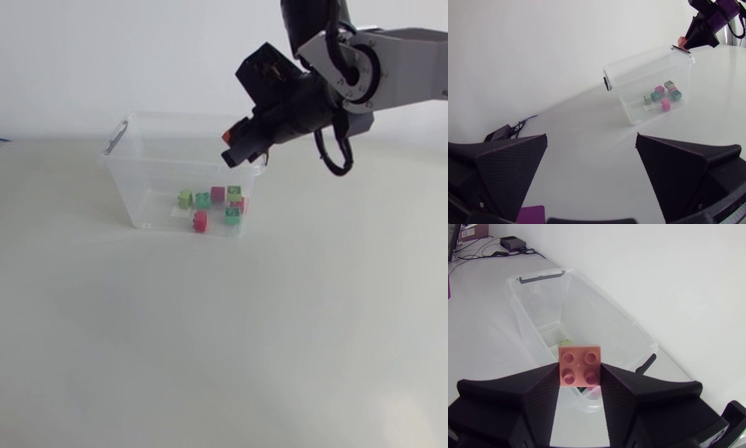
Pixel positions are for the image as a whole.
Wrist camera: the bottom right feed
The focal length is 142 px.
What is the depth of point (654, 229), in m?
0.338
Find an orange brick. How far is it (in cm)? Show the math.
Location: (580, 364)
Opposite edges: (580, 345), (580, 388)
Apparent span = 388 − 345 = 43 px
Real span ≈ 3.2 cm
Distance from the camera = focal length × real span / apparent span = 142 × 3.2 / 43 = 10.6 cm
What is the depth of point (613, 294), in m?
0.577
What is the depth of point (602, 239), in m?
0.485
